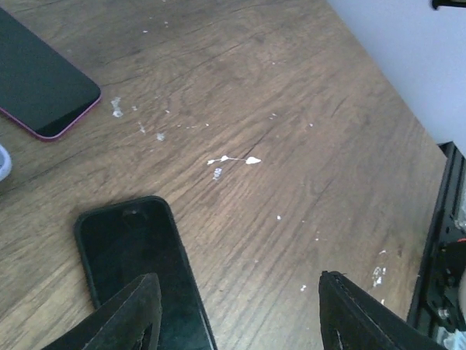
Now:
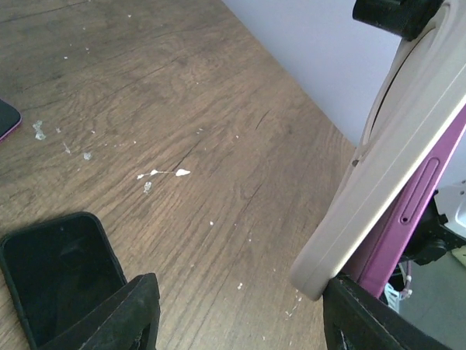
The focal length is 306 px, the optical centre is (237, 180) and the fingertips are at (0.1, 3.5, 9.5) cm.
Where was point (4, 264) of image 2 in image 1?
[80, 243]
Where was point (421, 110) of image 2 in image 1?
out of view
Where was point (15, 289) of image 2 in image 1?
[89, 269]
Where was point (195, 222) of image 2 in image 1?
[262, 215]
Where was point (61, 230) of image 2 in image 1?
[133, 213]
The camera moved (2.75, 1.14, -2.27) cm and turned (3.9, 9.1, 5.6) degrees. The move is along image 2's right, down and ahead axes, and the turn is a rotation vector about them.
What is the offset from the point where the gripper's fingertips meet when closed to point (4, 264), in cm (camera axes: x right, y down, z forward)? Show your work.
In image 1: (80, 243)
Lens distortion: small
Without the rotation = (80, 243) rotated by (-3.9, -9.1, -5.6) degrees = (18, 292)
Disparity in y = 292 - 264 = 28 px
Pixels from centre = 292 - 180 = 112 px
Depth = (focal length × move down - pixels from centre × move ahead) / disparity = (306 × 1.14 - 112 × (-2.27)) / 28 = (348.84 - (-254.24)) / 28 = 603.08 / 28 = 21.5 cm
Right of the camera ≈ -16.7 cm
Down from the camera ≈ 6.1 cm
From the fingertips = (right, down, depth) - fingertips = (-16.7, 6.1, 21.5) - (0.1, 3.5, 9.5) = (-16.8, 2.6, 12.0) cm
Between the fingers? no
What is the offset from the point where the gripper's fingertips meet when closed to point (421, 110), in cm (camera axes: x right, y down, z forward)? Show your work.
In image 1: out of view, so can't triangulate
Estimated depth ≈ 8.0 cm
Right of the camera = (x - centre x) × depth / focal length = (421 - 237) × 8.0 / 306 = 4.8 cm
Down from the camera = (y - centre y) × depth / focal length = (110 - 180) × 8.0 / 306 = -1.8 cm
From the fingertips = (right, down, depth) - fingertips = (4.8, -1.8, 8.0) - (0.1, 3.5, 9.5) = (4.7, -5.3, -1.5) cm
Between the fingers? no
